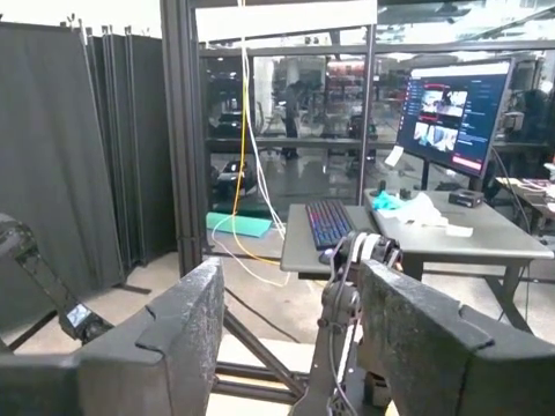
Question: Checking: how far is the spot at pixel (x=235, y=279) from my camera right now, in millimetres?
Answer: 2904 millimetres

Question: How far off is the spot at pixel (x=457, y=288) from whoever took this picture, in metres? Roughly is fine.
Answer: 2.83 metres

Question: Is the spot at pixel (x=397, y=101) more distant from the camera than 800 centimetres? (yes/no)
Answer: no

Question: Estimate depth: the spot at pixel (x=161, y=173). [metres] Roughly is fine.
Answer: 2.87 metres

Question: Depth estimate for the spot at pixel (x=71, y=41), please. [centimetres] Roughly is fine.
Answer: 209 centimetres

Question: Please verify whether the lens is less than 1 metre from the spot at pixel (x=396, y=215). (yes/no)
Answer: no

